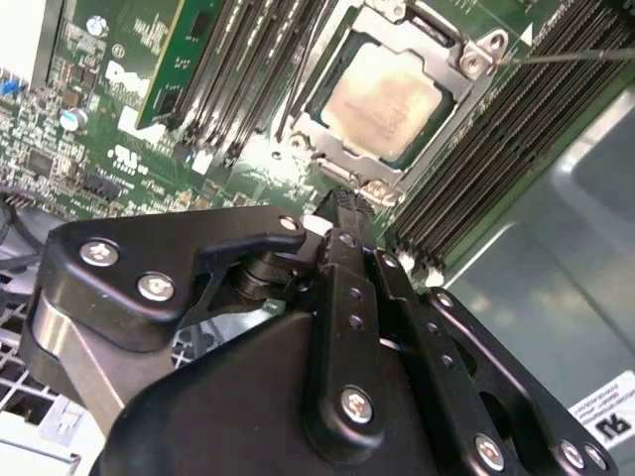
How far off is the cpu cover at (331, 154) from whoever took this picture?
7.4 in

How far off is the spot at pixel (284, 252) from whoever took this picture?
4.4 in

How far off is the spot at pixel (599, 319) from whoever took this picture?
5.5 in

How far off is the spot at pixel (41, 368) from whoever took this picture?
3.0 in

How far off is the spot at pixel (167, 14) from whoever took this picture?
6.4 in

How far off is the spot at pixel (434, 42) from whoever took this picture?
6.4 in

